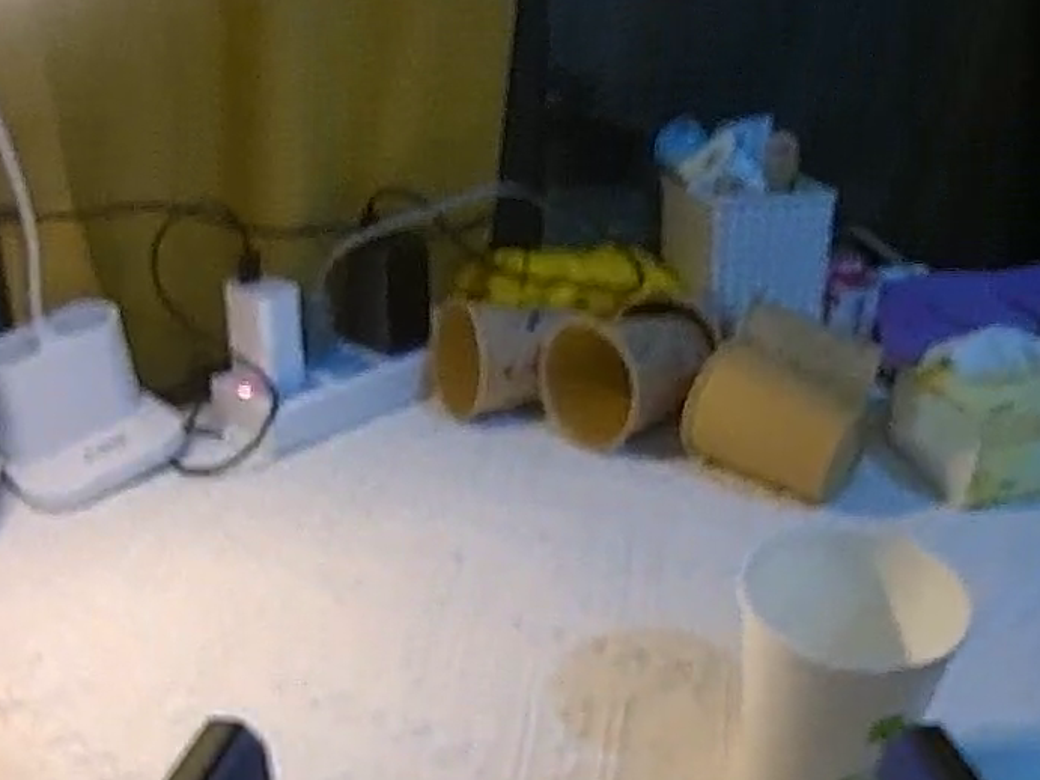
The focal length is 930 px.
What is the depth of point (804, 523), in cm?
44.8
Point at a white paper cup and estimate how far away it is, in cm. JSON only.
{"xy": [854, 621], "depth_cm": 29.6}
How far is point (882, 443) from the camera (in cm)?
52.1
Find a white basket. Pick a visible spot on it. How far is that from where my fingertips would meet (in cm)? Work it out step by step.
Where the fingertips would meet: pixel (565, 741), depth ≈ 13.1 cm
White basket: pixel (736, 247), depth ≈ 58.9 cm
Forward = object depth − fingertip depth = 58.9 − 13.1 = 45.8 cm
Right of the fingertips ≈ 11.3 cm
Down from the fingertips ≈ -20.2 cm
Distance = √(forward² + right² + down²) = √(45.8² + 11.3² + (-20.2)²) = 51.3 cm
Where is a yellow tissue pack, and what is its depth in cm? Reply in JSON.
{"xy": [1037, 431], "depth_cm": 44.4}
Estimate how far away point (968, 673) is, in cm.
35.0
